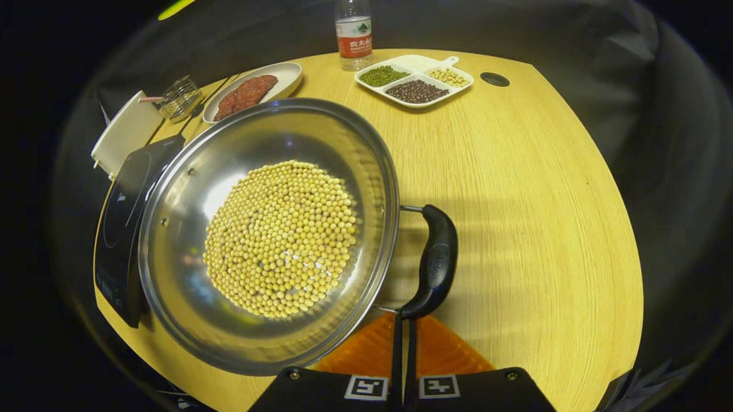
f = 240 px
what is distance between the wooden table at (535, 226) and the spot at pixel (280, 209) Around 26 cm.
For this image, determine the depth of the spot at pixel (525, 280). Around 17 cm.
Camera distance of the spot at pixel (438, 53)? Around 40 cm.
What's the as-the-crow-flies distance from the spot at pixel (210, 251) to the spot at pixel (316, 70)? Around 42 cm.
